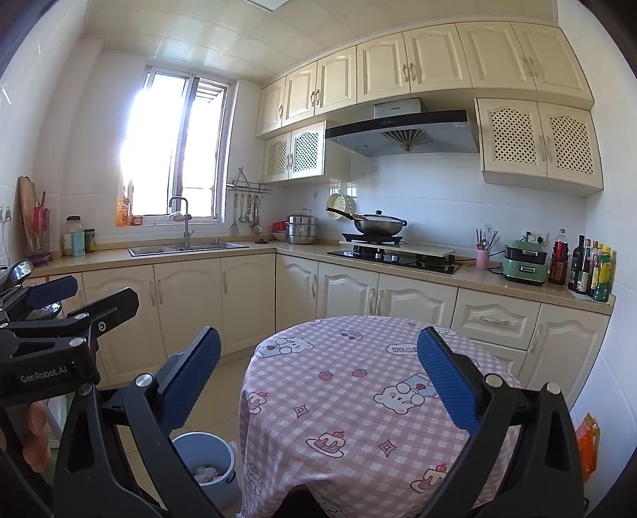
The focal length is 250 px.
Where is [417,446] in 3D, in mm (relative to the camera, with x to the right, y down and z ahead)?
(135, 255, 243)

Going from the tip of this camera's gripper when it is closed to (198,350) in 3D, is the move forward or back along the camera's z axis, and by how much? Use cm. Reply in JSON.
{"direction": "back", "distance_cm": 3.8}

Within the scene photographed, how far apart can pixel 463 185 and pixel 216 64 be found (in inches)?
86.07

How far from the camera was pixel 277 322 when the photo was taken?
70.85 inches

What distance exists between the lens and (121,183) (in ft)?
4.262

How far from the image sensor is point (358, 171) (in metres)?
1.875

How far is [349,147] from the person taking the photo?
1.613 meters

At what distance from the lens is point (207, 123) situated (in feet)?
6.029

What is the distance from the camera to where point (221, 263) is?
1421mm

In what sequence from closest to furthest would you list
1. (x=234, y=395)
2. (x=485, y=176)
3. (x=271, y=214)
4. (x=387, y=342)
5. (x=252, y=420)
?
(x=252, y=420) < (x=387, y=342) < (x=485, y=176) < (x=234, y=395) < (x=271, y=214)

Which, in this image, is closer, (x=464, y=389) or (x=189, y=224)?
(x=464, y=389)

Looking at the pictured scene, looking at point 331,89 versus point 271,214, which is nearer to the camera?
point 331,89

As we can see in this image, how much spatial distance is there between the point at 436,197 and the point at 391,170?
0.405m

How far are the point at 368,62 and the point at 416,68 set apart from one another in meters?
0.370

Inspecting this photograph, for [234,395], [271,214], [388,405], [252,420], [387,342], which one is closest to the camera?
[252,420]

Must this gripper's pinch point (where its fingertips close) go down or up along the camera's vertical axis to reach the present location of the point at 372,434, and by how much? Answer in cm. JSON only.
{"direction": "down", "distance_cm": 21.1}

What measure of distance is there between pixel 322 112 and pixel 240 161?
0.886 m

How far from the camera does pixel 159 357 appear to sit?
3.771 feet

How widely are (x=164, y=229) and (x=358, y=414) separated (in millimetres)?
1822

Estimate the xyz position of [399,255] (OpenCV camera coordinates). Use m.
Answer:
(0.467, -0.022, 1.352)

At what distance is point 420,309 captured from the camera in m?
1.068

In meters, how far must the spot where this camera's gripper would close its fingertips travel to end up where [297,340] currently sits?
0.471

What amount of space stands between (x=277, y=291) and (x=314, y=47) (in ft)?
6.293

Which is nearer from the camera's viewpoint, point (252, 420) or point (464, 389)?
point (464, 389)

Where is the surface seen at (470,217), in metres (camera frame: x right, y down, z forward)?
(0.972, -0.263, 1.339)

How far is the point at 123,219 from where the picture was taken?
4.436 feet

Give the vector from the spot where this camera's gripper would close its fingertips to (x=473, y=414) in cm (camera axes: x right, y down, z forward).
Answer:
(5.3, 1.8, -6.9)
